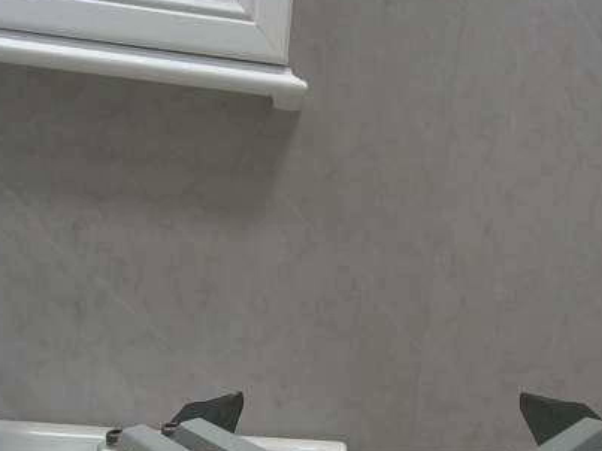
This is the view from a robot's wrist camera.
Q1. Tell me how far into the scene point (559, 377) sits, measured from the camera.
A1. 68.2 cm

Q2. Tell me how far it is between point (417, 81) and point (448, 223).
A2. 16.2 cm

Q3. What's the straight distance from point (389, 26) over to point (184, 285)?
A3. 36.0 cm

Q4. Say how far point (559, 377) is from point (306, 415).
A4. 31.3 cm

Q5. Where along the depth axis is point (306, 415), counting from the camera?
A5. 67.1 cm

